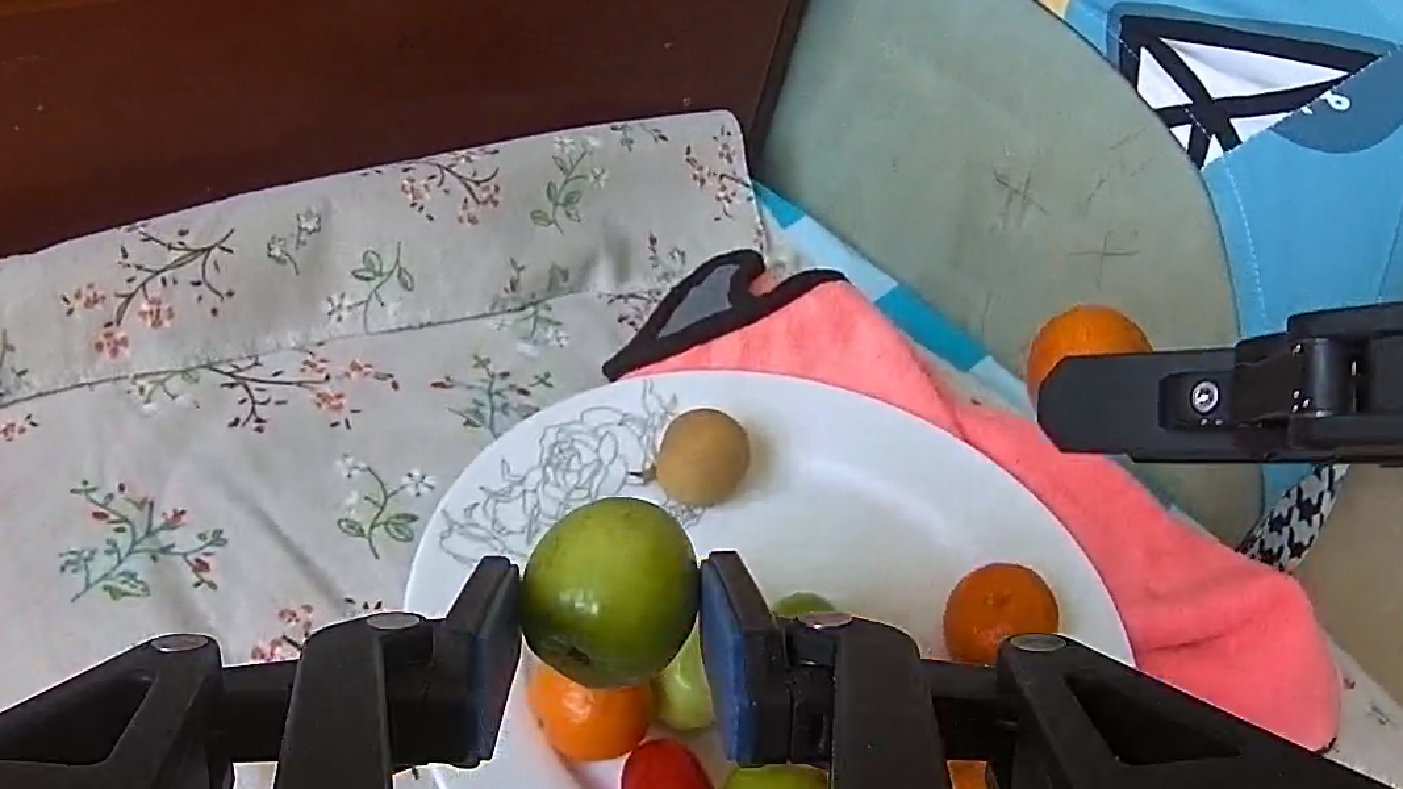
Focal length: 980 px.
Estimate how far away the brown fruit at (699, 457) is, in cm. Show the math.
Actual size ≈ 2.7 cm
Edges: (662, 439), (744, 480)
Apparent size = √((744 - 662)² + (480 - 439)²) = 92 px
Depth = focal length × actual size / apparent size = 980 × 2.7 / 92 = 28.8 cm
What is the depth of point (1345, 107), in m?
0.275
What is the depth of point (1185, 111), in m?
0.328
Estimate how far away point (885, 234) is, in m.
0.472
